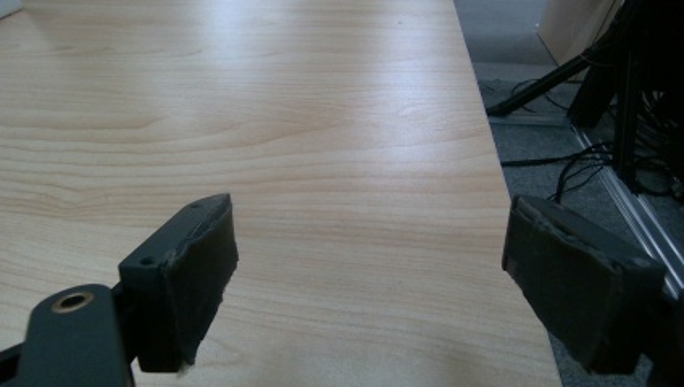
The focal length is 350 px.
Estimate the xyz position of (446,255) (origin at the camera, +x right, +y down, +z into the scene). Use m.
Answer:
(0.043, 0.025, 0.143)

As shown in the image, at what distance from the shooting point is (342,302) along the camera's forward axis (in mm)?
129

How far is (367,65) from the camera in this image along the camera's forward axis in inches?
10.38

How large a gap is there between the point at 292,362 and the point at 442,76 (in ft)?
0.696

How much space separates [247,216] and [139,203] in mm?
55

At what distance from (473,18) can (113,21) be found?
7.132 ft

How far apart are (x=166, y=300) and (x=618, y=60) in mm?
1380

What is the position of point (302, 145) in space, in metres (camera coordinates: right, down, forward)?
(-0.022, -0.026, 0.195)

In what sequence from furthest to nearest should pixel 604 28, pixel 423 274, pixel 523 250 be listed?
pixel 604 28, pixel 423 274, pixel 523 250

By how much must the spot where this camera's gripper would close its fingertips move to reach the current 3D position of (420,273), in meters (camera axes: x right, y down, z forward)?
(0.022, 0.025, 0.025)

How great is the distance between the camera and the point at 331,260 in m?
0.142

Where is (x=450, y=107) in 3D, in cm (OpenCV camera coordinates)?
(6.9, -5.4, 22.1)

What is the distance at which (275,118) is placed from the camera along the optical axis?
0.705 ft

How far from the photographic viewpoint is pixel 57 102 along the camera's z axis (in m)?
0.234

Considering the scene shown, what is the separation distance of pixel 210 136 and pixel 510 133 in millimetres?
1401

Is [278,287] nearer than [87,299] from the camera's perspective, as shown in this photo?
No

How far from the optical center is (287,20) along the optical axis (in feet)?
1.092

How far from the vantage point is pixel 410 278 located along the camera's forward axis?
0.445 ft

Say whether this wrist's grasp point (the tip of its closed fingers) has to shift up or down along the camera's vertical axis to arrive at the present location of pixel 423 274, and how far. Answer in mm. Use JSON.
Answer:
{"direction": "down", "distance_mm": 25}

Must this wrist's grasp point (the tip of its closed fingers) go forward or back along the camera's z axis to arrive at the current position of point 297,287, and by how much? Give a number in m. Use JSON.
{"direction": "forward", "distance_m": 0.021}

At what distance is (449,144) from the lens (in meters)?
0.194

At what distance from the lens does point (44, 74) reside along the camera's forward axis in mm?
264

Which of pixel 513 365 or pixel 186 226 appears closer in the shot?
pixel 186 226

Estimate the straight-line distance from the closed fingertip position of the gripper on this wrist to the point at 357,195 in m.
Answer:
0.055

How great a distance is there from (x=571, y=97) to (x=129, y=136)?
5.690 feet

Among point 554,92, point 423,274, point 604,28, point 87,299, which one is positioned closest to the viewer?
point 87,299

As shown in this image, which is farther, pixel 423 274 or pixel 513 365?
pixel 423 274
